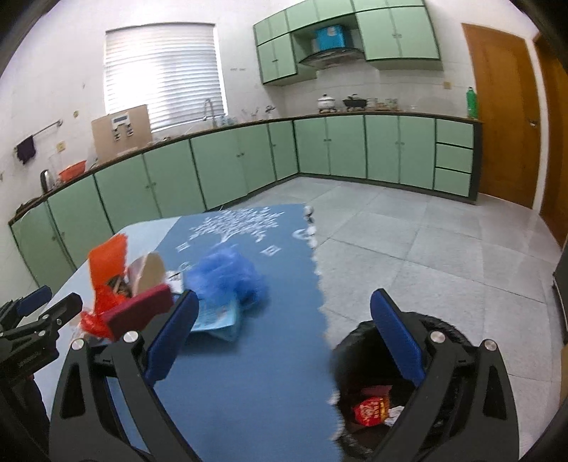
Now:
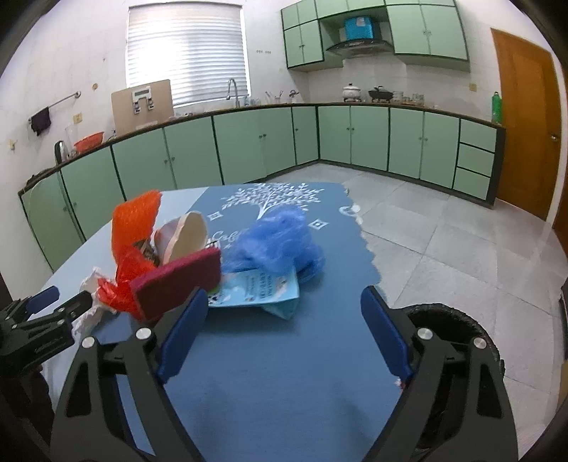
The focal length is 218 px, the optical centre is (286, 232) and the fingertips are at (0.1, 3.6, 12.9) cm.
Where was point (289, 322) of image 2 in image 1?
[234, 344]
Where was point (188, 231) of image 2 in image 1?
[148, 269]
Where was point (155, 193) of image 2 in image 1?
[121, 236]
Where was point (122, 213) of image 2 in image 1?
[95, 255]
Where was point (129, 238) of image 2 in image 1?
[104, 275]
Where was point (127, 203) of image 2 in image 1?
[100, 247]
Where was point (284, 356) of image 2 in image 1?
[228, 374]
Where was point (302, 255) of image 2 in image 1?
[239, 287]
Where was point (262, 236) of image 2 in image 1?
[203, 273]
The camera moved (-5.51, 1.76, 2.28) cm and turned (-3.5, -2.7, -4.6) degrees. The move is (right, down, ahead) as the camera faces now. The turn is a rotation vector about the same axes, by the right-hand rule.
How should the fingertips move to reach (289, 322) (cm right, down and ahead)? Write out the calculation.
Match in image 1: (234, 344)
Lens distortion: too large to triangulate
Depth by eye ≈ 18.4 cm
Right of the camera ≈ 0.3 cm
Down from the camera ≈ 8.0 cm
From the fingertips = (right, down, depth) - fingertips = (0.3, 8.0, 18.4) - (0.1, 3.6, 12.9) = (0.2, 4.4, 5.5) cm
If I closed now, would that point be between the fingertips? no
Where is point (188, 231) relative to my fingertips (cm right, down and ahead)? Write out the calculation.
Match in image 1: (148, 269)
Lens distortion: too large to triangulate
Depth by eye ≈ 20.7 cm
Right of the camera ≈ -10.0 cm
Down from the camera ≈ -0.1 cm
From the fingertips = (right, down, depth) - fingertips = (-10.0, -0.1, 20.7) - (0.1, 3.6, 12.9) = (-10.1, -3.7, 7.8) cm
If I closed now, would that point be between the fingertips? no
